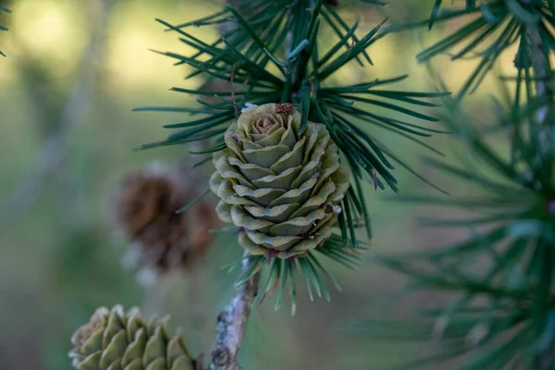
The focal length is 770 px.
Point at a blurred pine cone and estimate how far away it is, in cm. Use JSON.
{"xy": [162, 219], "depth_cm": 18.6}
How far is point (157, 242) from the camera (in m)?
0.18
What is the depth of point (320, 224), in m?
0.10
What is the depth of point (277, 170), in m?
0.10
